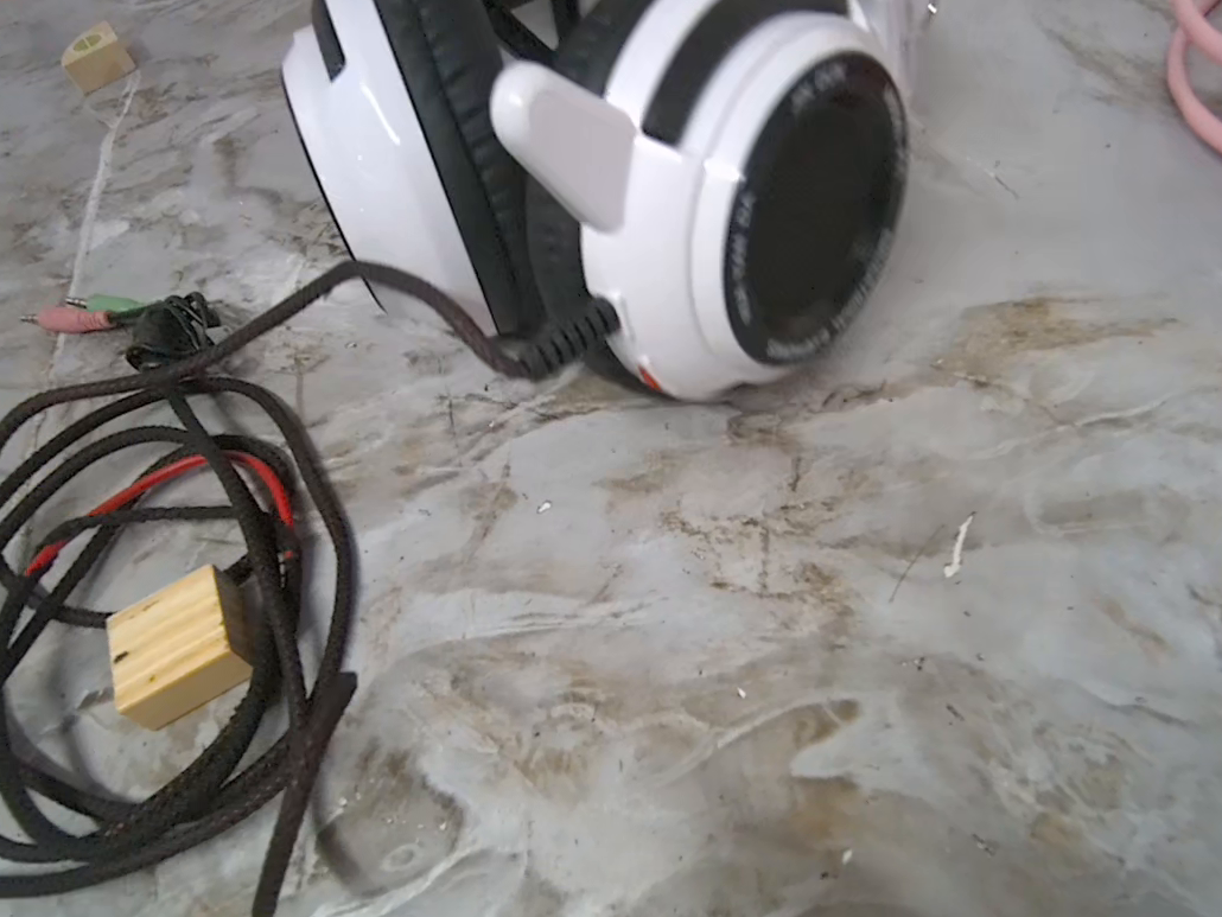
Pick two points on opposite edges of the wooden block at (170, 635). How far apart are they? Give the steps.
Actual span ~ 3.2 cm
Edges: (150, 597), (206, 703)
Span in the image = sqrt((206 - 150)**2 + (703 - 597)**2) = 120 px
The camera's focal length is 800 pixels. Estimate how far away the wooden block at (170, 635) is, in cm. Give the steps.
Distance = focal length * actual span / span in the image = 800 * 3.2 / 120 = 21.3 cm
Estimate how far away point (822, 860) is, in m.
0.17
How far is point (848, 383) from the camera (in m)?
0.23
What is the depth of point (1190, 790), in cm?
16.3
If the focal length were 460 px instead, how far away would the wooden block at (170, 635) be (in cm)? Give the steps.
Distance = focal length * actual span / span in the image = 460 * 3.2 / 120 = 12.3 cm
